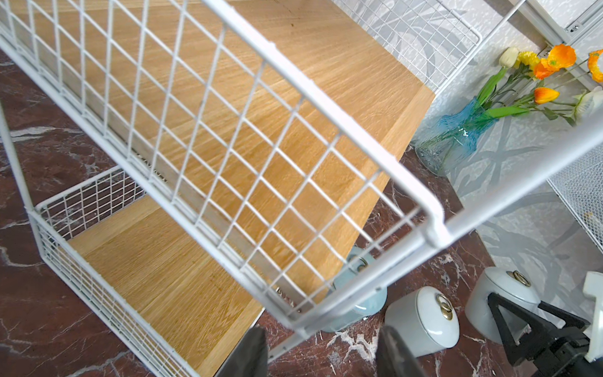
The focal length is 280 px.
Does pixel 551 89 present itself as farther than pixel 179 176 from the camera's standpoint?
Yes

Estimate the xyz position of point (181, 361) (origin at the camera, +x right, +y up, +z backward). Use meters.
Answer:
(-0.090, -0.123, -0.224)

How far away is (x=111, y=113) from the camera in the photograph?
12.0 centimetres

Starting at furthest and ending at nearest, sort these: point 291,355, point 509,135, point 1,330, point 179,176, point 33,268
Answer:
point 509,135 → point 291,355 → point 33,268 → point 1,330 → point 179,176

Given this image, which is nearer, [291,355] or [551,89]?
[291,355]

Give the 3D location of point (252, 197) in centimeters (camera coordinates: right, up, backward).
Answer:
(-2.2, -0.4, -12.9)

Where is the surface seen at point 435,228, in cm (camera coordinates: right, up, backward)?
(3.1, -0.9, -6.3)

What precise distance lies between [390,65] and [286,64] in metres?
0.269

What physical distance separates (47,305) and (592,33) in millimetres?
1058

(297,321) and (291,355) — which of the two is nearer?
(297,321)

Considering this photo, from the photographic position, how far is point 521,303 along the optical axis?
0.357m

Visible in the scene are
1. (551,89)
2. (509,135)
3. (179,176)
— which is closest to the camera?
(179,176)

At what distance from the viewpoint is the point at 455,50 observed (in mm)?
629

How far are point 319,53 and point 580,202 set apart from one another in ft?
2.065

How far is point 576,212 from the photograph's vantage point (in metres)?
0.518

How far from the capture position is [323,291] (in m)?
0.107

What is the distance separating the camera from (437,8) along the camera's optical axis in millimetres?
538

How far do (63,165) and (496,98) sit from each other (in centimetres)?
86.1

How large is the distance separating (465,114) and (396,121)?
0.593 metres

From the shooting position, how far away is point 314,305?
0.103 meters

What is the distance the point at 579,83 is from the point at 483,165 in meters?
0.281

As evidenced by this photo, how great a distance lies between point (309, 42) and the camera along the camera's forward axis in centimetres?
23.8

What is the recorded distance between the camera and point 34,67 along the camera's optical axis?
0.126m
